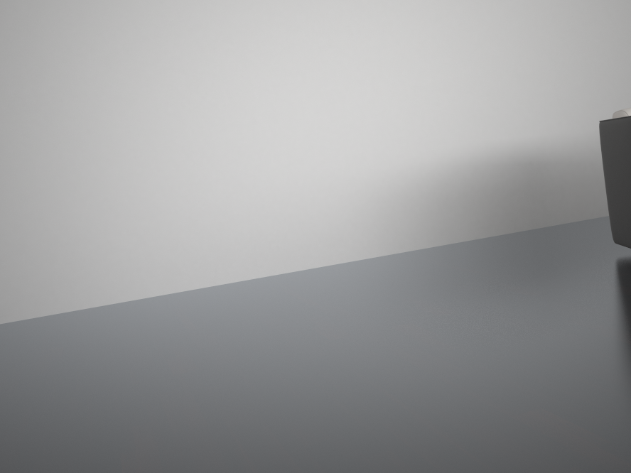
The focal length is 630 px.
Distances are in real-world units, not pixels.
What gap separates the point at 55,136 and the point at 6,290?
814 millimetres

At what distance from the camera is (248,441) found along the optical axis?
4.87ft

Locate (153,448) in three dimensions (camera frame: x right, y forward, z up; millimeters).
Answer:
(-373, 1512, -485)

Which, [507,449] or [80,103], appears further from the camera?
[80,103]

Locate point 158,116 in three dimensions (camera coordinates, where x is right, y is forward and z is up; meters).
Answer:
(-0.86, 3.39, 0.66)

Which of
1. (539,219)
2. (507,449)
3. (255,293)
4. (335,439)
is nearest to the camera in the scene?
(507,449)

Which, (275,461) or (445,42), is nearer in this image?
(275,461)

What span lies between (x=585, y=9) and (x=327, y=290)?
293cm

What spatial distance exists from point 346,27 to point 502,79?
3.81 ft

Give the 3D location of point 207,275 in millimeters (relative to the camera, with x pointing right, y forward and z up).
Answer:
(-605, 3546, -212)

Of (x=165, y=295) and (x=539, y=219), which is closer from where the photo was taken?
(x=165, y=295)

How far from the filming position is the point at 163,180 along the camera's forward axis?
3.43m

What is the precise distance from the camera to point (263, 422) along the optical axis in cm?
158

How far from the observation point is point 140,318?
9.66 ft

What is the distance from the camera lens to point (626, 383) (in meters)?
1.55

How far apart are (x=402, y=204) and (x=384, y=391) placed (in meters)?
2.36

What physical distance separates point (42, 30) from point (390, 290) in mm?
2214

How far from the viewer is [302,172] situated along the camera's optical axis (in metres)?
3.69

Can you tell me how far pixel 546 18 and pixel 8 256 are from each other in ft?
12.1

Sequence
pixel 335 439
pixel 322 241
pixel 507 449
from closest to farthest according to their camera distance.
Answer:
pixel 507 449
pixel 335 439
pixel 322 241

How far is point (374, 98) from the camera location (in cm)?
382

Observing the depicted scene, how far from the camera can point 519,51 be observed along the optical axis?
13.6ft

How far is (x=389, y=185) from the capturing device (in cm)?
389
